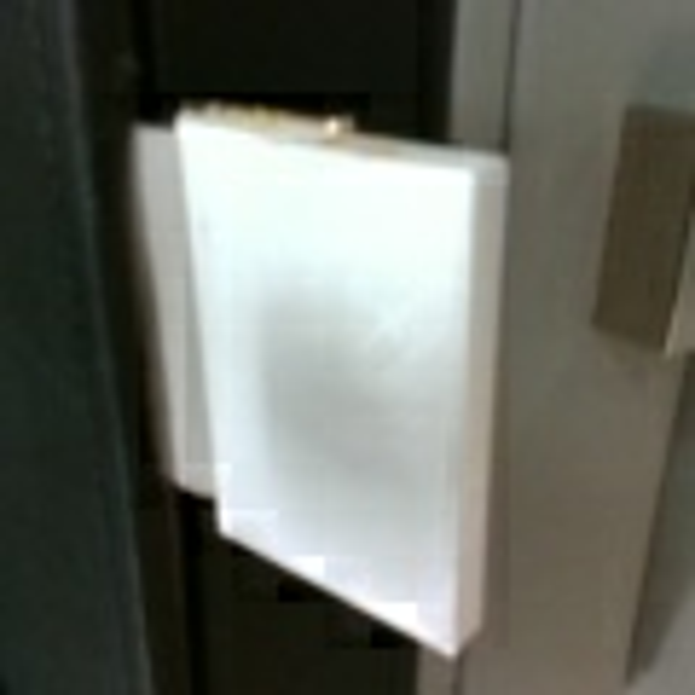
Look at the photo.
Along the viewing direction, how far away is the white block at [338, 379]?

7.5cm

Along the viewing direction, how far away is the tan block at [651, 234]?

13.1cm

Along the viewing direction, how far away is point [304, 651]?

13.0cm

